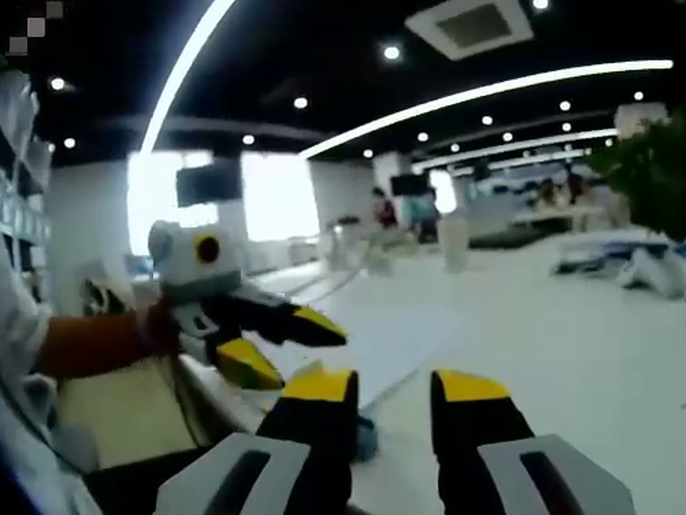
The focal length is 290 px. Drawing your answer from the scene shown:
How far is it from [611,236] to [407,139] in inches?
212.86

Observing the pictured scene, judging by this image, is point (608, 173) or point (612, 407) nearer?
point (612, 407)

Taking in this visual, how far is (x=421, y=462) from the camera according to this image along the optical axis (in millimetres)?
144

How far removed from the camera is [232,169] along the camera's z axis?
91.48 inches

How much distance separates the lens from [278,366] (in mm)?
326

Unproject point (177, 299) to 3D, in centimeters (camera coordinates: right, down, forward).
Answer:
(-14.9, 3.8, 22.9)

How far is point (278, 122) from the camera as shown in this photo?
4519 millimetres

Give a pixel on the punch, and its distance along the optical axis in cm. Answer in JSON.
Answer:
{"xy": [364, 440], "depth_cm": 16.1}

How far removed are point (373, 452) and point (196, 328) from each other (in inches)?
6.03

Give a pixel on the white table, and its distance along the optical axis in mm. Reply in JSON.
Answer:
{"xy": [592, 359], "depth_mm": 178}

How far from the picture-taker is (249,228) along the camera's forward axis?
4868 mm

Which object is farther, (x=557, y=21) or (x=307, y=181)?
(x=307, y=181)

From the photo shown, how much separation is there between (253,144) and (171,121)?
1856 mm

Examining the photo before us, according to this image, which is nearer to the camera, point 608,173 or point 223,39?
point 608,173

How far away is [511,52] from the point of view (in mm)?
2507

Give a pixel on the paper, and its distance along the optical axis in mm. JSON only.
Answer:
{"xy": [373, 343], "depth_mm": 356}

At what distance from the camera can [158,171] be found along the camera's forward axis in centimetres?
387.2

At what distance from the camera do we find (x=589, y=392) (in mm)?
142

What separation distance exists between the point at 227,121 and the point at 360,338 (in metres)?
4.647

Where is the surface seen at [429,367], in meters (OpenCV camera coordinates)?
(0.082, 0.111, 0.266)
